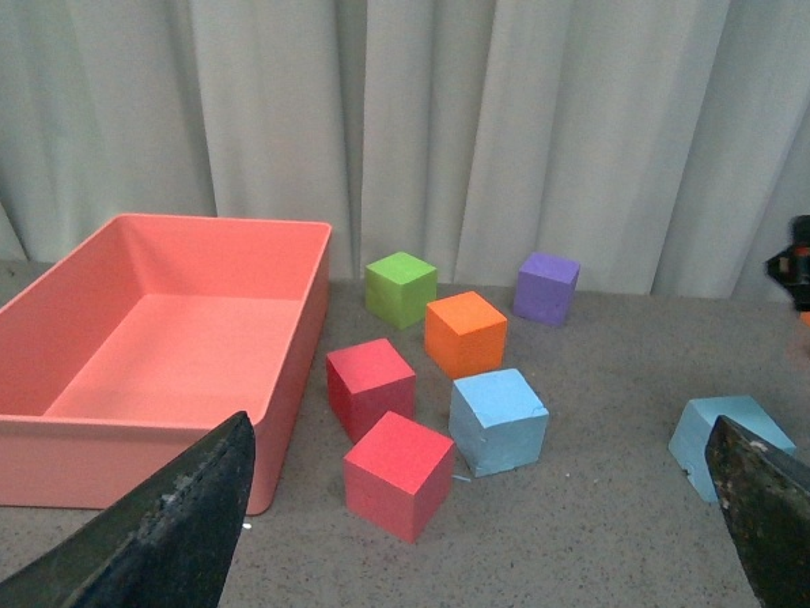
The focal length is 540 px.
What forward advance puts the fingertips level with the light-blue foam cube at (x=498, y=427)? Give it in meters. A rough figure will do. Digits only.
0.25

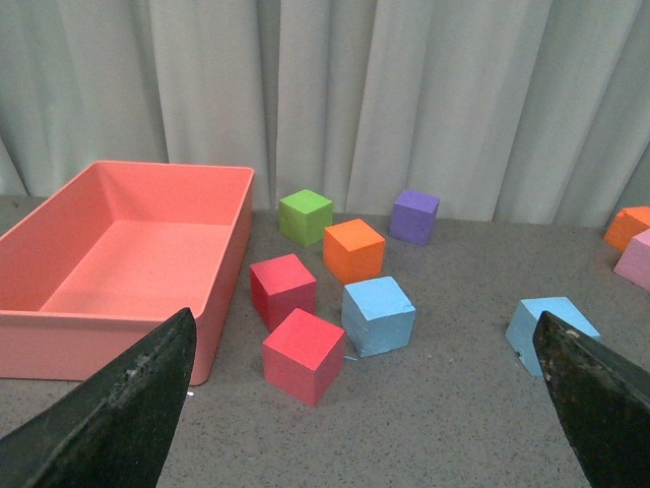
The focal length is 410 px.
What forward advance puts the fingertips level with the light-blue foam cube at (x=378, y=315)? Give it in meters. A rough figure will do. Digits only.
0.26

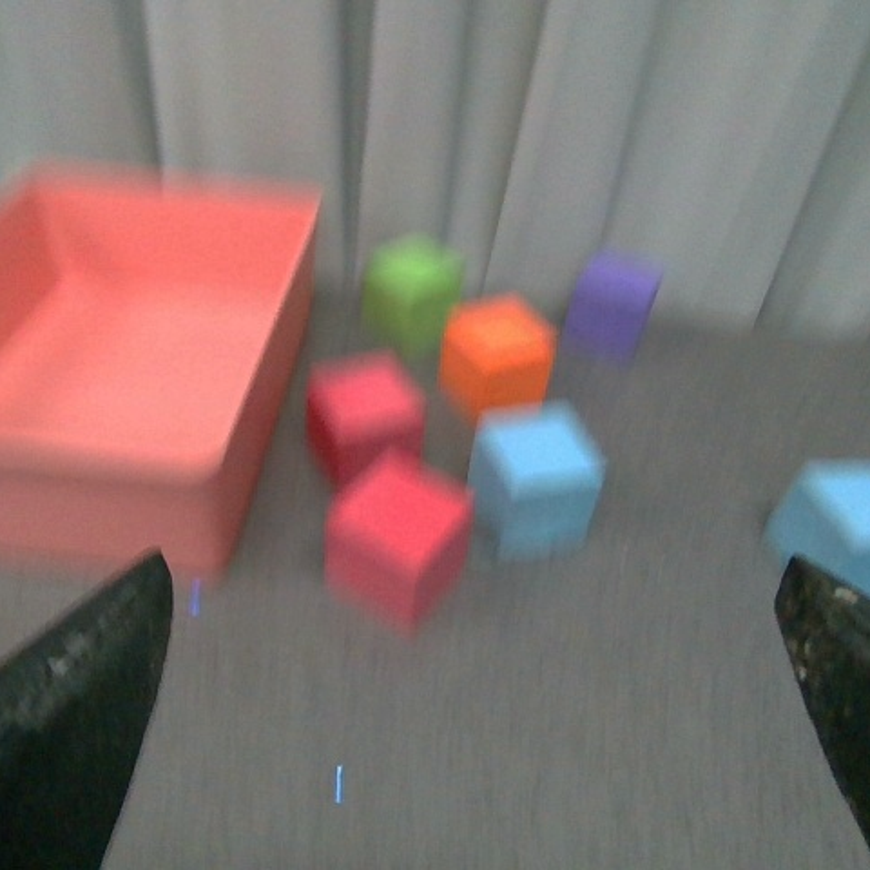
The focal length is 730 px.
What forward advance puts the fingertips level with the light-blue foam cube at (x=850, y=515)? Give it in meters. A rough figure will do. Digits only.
0.25

